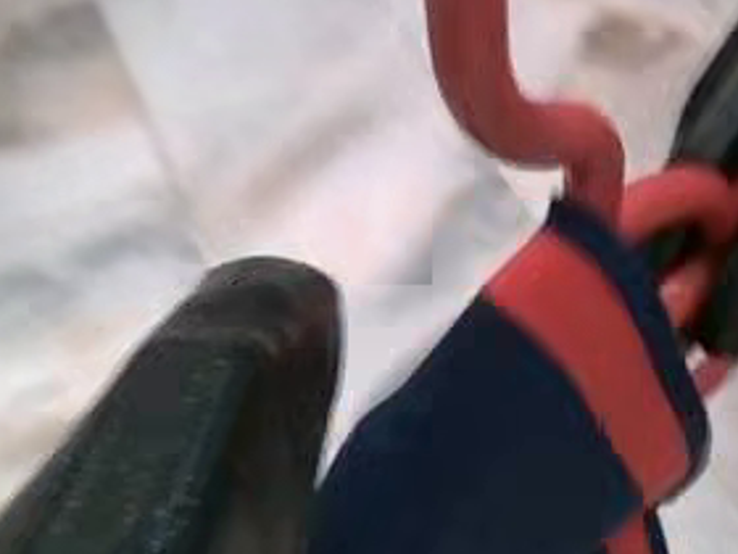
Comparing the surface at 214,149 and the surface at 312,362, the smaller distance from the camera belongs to the surface at 312,362.
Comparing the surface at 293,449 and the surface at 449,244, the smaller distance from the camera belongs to the surface at 293,449.
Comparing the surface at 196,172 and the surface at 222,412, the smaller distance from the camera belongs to the surface at 222,412.
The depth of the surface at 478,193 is 44.1 in.
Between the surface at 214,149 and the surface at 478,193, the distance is 12.3 in.
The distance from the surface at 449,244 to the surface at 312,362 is 39.8 in.
